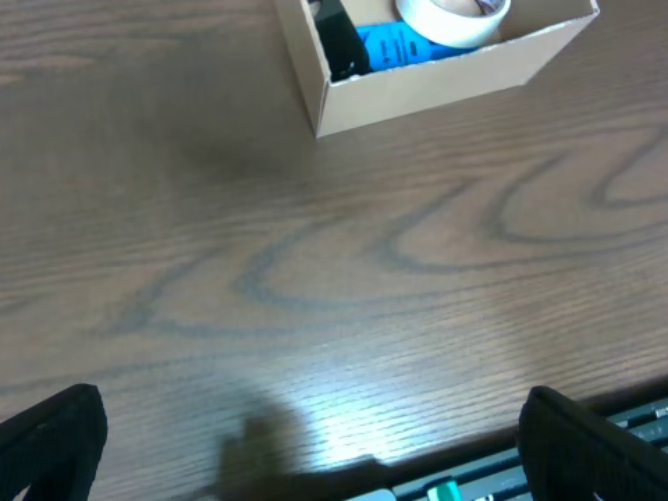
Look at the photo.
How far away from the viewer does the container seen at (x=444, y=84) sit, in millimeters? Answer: 332mm
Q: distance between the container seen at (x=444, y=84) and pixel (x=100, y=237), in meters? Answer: 0.285m
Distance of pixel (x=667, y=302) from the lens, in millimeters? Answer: 385mm
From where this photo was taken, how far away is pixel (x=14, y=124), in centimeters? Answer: 34.8cm
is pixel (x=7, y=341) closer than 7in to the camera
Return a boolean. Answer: false
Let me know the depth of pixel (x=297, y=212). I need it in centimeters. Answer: 36.3cm
